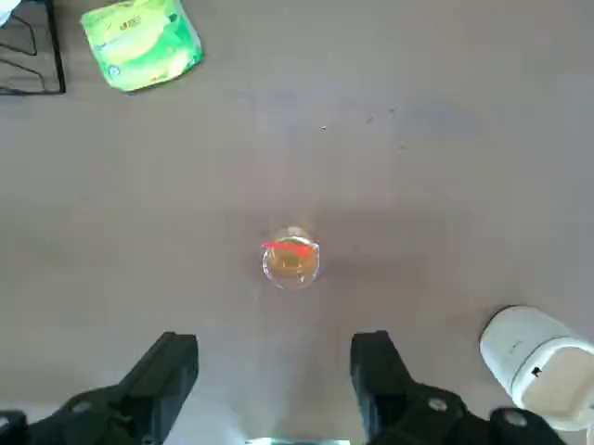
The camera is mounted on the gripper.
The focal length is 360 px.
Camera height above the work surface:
57.4 centimetres
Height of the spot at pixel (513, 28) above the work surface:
0.0 centimetres
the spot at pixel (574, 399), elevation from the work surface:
11.6 centimetres
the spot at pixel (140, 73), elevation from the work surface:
4.4 centimetres
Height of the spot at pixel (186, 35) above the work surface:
4.0 centimetres
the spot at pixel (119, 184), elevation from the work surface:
0.0 centimetres
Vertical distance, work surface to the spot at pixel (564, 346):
12.8 centimetres
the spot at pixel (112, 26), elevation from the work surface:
6.0 centimetres
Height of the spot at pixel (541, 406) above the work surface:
11.6 centimetres
